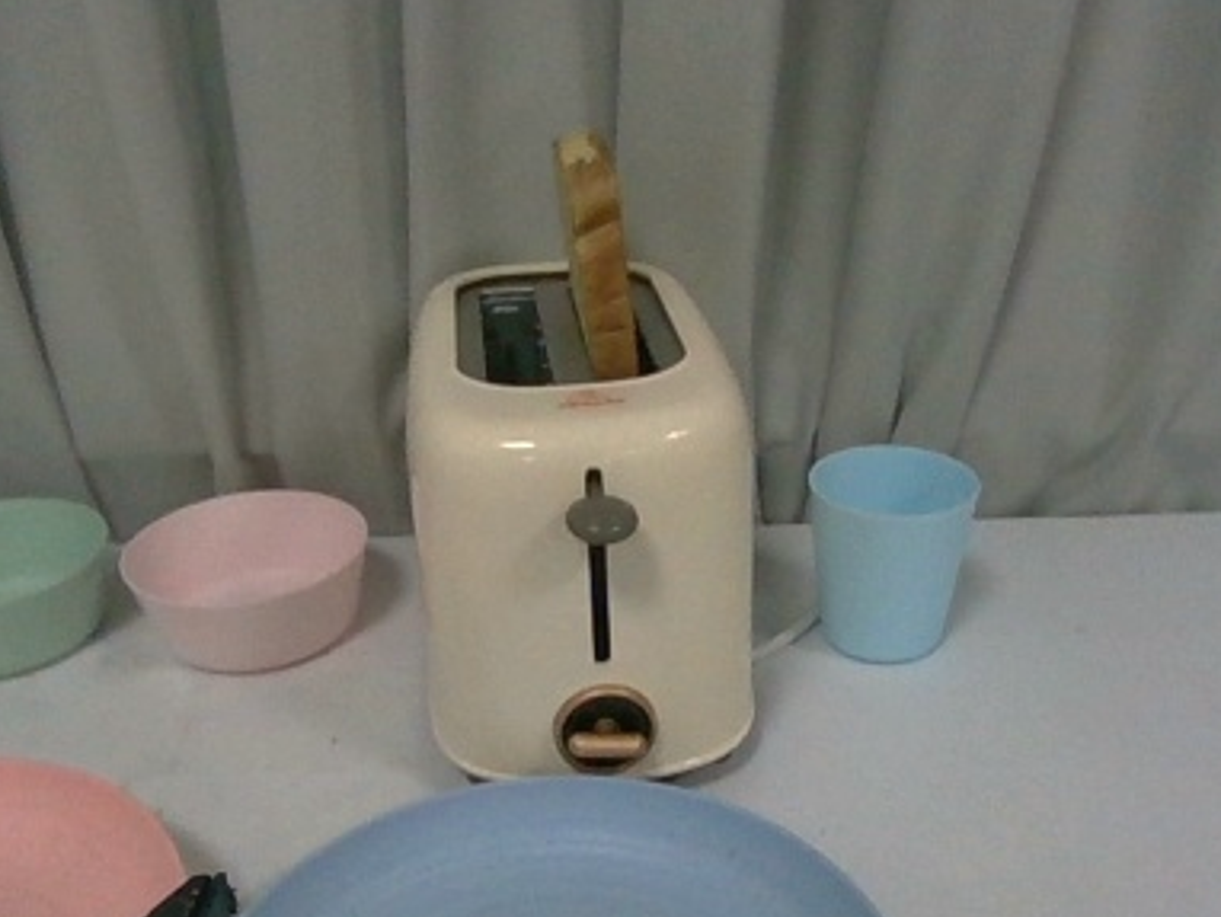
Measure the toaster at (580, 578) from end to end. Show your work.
Real size: about 17.7 cm
Edges: (580, 333), (580, 771)
Size in pixels = 771 - 333 = 438 px
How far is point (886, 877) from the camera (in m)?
0.475
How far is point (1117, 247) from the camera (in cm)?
62.6
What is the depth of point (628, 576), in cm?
46.1
